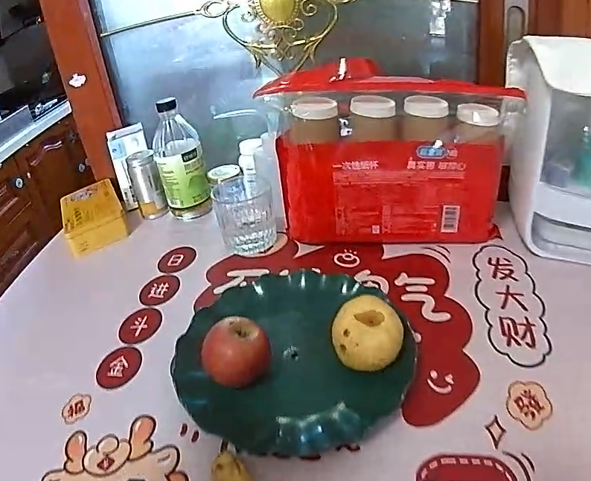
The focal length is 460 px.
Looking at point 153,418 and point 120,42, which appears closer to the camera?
point 153,418

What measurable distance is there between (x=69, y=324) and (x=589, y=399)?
0.63 m

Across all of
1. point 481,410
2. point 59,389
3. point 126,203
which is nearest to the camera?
point 481,410

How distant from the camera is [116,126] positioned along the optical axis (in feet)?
2.51

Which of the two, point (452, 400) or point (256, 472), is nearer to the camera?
point (256, 472)

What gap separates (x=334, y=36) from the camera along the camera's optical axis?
0.66m

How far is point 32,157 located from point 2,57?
89.3 centimetres

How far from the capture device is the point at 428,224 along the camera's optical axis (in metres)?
0.59

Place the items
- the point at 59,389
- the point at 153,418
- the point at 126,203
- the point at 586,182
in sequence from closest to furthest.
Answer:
the point at 153,418, the point at 59,389, the point at 586,182, the point at 126,203

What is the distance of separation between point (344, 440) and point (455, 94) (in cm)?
42.3

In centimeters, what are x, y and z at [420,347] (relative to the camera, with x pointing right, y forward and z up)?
(13.1, 45.3, -10.7)

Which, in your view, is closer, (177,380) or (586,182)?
(177,380)

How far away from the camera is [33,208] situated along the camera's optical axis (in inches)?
62.95

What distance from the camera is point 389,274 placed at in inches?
22.07

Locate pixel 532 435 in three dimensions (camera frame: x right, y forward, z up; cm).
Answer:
(22.2, 34.9, -16.4)

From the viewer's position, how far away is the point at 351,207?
580 mm

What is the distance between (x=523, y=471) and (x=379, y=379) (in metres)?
0.16

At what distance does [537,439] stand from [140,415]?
387 mm

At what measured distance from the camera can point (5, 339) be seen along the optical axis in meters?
0.54

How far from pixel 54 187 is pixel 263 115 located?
136.9cm

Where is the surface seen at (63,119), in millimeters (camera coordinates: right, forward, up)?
(-984, 1777, 590)

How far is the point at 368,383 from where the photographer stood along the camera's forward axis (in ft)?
1.33

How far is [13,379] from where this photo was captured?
47.1cm
